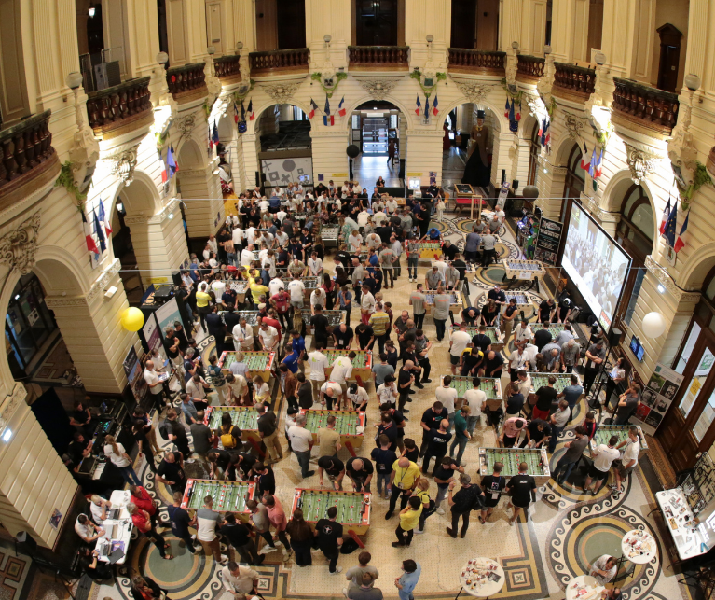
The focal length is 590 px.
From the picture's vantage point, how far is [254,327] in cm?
1353

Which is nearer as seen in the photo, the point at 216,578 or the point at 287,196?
the point at 216,578

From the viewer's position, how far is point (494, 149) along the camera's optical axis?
906 inches

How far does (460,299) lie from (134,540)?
10.0 meters

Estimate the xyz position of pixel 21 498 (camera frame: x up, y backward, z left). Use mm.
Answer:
(-2848, -8546, 4795)

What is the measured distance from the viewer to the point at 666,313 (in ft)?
35.9

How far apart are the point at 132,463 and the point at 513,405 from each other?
23.1 ft

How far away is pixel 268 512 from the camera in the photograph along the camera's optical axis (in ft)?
27.9

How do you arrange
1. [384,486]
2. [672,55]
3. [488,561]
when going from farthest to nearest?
1. [672,55]
2. [384,486]
3. [488,561]

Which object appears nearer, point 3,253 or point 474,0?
point 3,253

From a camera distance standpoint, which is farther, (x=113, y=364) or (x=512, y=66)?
(x=512, y=66)

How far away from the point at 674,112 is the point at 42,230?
35.8ft

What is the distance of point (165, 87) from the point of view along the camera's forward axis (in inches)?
568

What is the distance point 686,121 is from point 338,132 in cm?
1406

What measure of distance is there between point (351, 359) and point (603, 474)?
5.23m

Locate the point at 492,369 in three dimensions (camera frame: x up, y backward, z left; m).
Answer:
(-1.39, -11.75, -2.72)

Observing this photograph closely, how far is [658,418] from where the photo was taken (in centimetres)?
1082

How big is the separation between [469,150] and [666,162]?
1768 centimetres

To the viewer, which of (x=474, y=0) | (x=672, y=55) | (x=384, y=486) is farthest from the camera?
(x=474, y=0)

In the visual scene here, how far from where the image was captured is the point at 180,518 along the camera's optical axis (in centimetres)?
857

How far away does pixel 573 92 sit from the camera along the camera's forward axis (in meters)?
15.3

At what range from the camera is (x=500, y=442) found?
10.4 m

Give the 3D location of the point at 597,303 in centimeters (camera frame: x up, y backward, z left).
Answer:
(-9, -1364, -560)
